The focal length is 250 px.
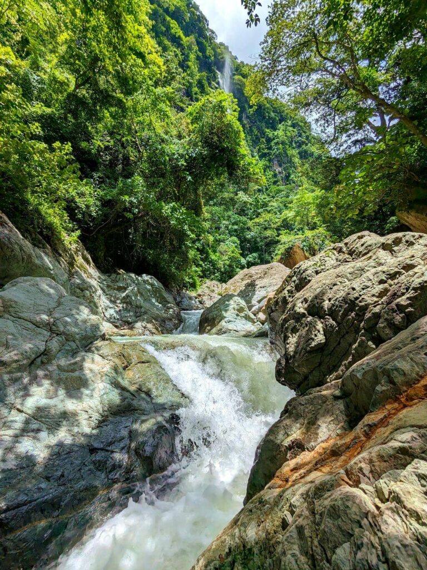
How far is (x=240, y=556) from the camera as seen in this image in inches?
55.4

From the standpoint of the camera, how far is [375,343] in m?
2.77

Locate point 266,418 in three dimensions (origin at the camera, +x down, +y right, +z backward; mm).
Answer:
(2728, 1072, -5090)

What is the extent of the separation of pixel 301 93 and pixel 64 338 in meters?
10.00

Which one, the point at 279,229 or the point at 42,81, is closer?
the point at 42,81

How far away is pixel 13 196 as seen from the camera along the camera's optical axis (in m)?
6.02

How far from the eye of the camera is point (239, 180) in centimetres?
1216

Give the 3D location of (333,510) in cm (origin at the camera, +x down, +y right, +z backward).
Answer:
(102, 54, -113)

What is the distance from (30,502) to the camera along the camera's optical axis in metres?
2.82

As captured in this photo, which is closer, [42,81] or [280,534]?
[280,534]

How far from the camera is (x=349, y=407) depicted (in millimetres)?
2207

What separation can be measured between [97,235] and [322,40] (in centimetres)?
986

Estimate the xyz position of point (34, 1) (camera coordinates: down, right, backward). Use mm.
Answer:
(-8415, -5310, -7410)

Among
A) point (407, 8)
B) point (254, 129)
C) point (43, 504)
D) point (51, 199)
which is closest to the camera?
point (43, 504)

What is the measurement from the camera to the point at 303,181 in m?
26.2

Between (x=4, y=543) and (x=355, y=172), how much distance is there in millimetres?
7207

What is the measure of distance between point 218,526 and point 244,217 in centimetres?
2862

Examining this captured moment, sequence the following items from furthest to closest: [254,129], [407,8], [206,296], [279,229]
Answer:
[254,129] > [279,229] > [206,296] > [407,8]

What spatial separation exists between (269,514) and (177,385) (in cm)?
408

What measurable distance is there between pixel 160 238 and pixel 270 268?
689 centimetres

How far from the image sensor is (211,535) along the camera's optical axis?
295 centimetres

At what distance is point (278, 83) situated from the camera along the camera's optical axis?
25.3 feet
